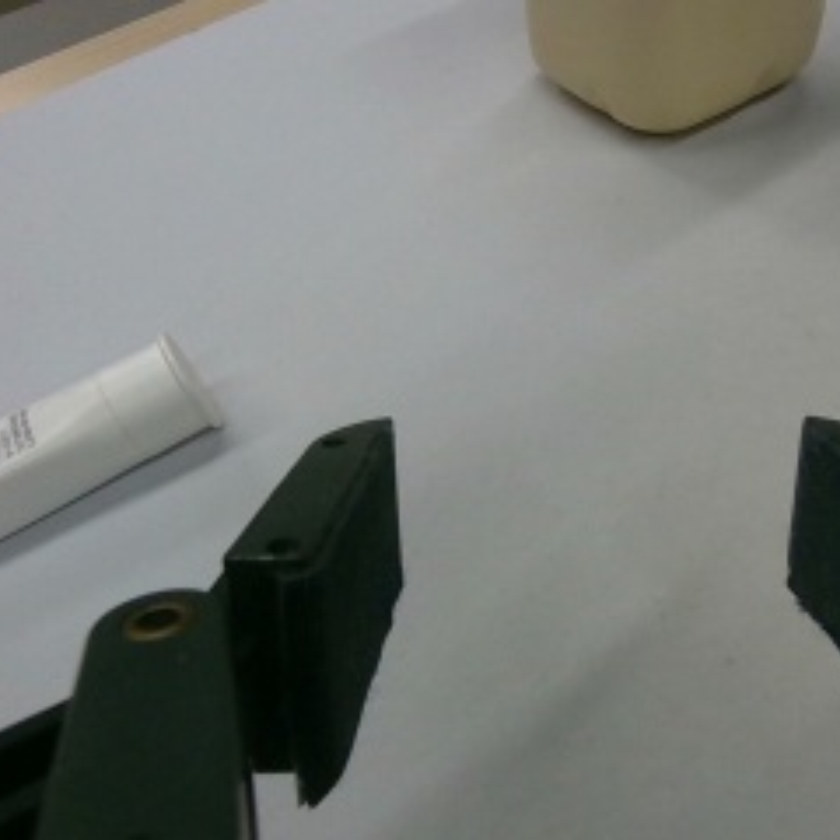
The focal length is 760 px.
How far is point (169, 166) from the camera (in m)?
0.28
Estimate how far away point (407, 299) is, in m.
0.22
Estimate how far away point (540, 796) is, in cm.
13.6
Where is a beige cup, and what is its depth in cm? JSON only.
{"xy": [663, 61], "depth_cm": 23.0}
